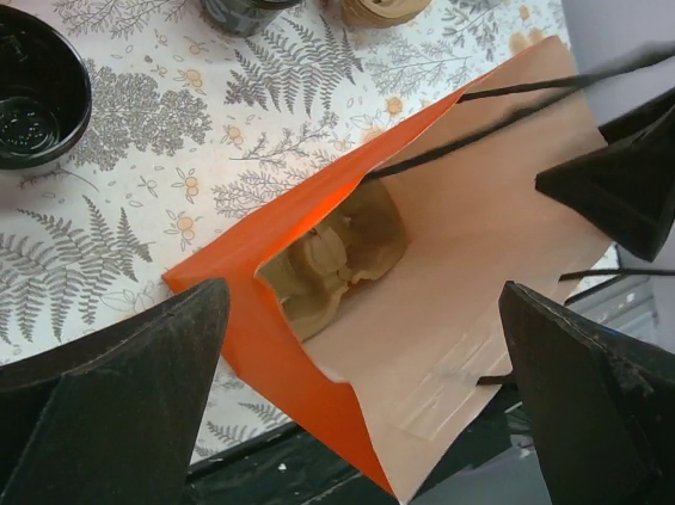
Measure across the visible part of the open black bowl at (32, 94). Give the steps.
True size ≈ 8.1 cm
Edge pixels: (44, 22), (44, 164)
Apparent size = 164 - 22 = 142 px
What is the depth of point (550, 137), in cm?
30.1
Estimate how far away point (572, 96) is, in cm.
27.8
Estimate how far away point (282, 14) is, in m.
0.460
